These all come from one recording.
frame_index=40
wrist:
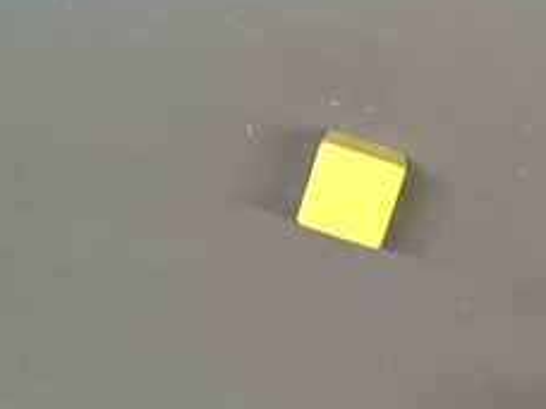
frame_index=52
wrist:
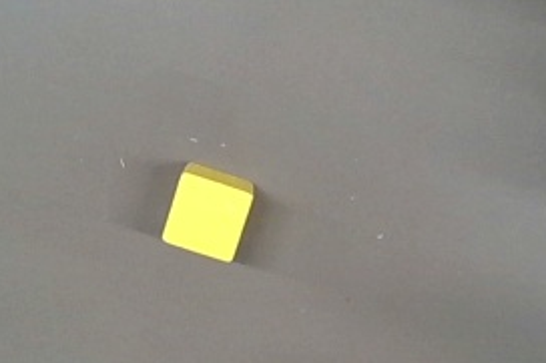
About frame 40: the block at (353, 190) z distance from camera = 20.2 inches.
